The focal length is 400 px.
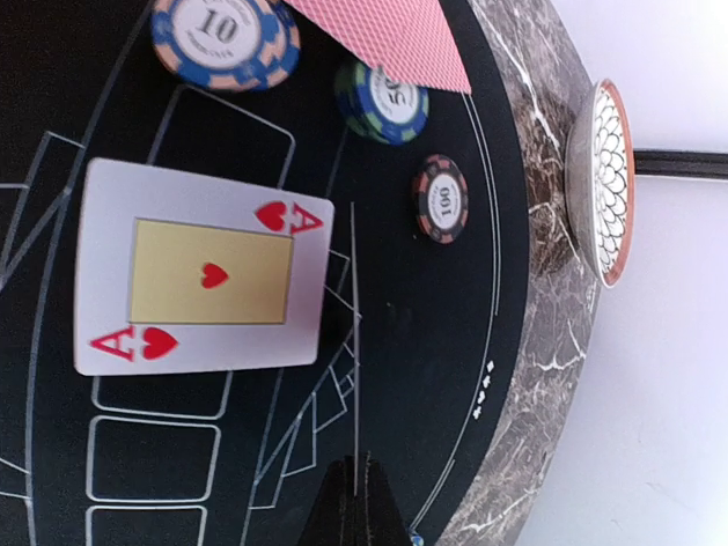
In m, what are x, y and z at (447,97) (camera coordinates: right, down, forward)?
(0.044, -0.091, 0.189)

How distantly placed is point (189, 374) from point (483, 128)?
0.648ft

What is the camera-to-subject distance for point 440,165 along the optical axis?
0.180 metres

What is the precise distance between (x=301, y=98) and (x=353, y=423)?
0.138 m

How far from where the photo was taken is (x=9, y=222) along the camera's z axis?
0.248 feet

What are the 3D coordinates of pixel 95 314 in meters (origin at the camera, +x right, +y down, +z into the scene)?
(-0.077, 0.012, 0.095)

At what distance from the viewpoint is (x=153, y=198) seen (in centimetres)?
10.4

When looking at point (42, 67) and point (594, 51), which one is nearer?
point (42, 67)

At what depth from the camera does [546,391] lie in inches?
13.82

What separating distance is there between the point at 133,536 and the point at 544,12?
0.449 metres

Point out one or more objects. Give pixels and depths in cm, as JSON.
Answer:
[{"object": "single card", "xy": [213, 274], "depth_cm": 12.0}]

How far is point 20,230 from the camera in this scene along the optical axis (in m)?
0.078

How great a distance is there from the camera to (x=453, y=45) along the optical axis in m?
0.166

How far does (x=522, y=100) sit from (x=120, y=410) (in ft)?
0.963

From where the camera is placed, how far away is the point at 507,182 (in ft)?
0.782

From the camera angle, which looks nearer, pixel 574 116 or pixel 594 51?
pixel 574 116

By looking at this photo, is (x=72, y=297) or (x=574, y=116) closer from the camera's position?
(x=72, y=297)

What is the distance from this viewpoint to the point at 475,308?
0.227m
